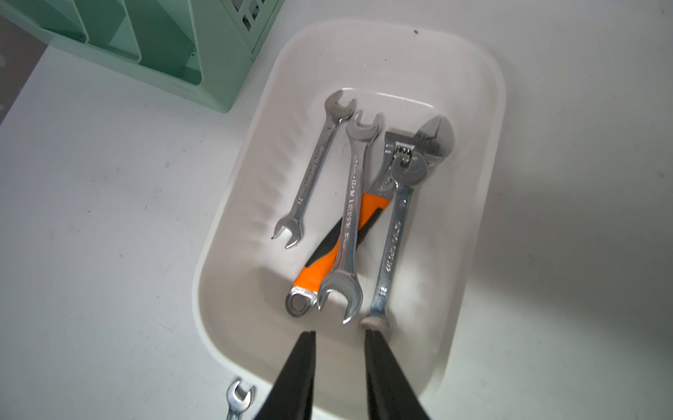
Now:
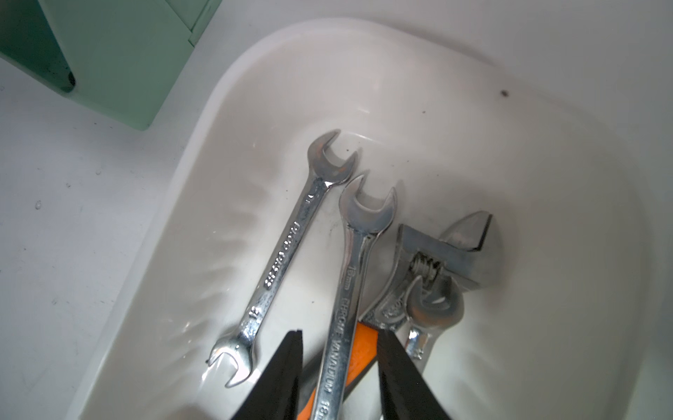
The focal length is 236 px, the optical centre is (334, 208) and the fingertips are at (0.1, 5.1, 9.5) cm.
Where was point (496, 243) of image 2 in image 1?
[446, 133]
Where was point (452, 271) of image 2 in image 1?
[420, 152]
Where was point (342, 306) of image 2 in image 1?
[352, 182]
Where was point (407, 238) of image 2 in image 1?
[389, 138]
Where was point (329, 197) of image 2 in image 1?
[339, 130]
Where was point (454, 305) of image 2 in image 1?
[422, 168]
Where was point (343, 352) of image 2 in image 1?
[355, 207]
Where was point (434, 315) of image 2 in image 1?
[411, 176]
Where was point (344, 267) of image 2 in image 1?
[352, 162]
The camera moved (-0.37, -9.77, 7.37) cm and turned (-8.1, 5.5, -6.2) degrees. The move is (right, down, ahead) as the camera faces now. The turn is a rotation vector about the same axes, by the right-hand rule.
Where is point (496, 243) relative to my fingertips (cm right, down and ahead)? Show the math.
In image 1: (446, 133)
Lens distortion: small
Without the rotation = (446, 133) rotated by (8.1, -5.5, 6.2) degrees = (434, 110)
Parallax in y = 110 − 243 = -133 px
Pixels from centre = 110 − 208 = -98 px
Depth = (focal length × move down − pixels from centre × move ahead) ÷ parallax = (236 × (-9.77) − (-98) × 7.37) ÷ (-133) = (-2305.72 − (-722.26)) ÷ (-133) = -1583.46 ÷ (-133) = 11.9 cm
Right of the camera = (x − centre x) × depth ÷ focal length = (496 − 334) × 11.9 ÷ 236 = 8.2 cm
Down from the camera = (y − centre y) × depth ÷ focal length = (243 − 208) × 11.9 ÷ 236 = 1.8 cm
Offset = (right, down, depth) − fingertips = (8.2, 1.8, 11.9) − (0.1, 5.1, 9.5) = (8.1, -3.3, 2.4) cm
Is that point where the fingertips would close? no
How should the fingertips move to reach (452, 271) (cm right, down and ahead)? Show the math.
In image 1: (420, 152)
Lens distortion: small
Without the rotation = (420, 152) rotated by (8.1, -5.5, 6.2) degrees = (405, 126)
Parallax in y = 126 − 271 = -145 px
Pixels from centre = 126 − 208 = -82 px
Depth = (focal length × move down − pixels from centre × move ahead) ÷ parallax = (236 × (-9.77) − (-82) × 7.37) ÷ (-145) = (-2305.72 − (-604.34)) ÷ (-145) = -1701.38 ÷ (-145) = 11.7 cm
Right of the camera ≈ 5.8 cm
Down from the camera ≈ 2.9 cm
Offset = (right, down, depth) − fingertips = (5.8, 2.9, 11.7) − (0.1, 5.1, 9.5) = (5.7, -2.2, 2.2) cm
Is that point where the fingertips would close? no
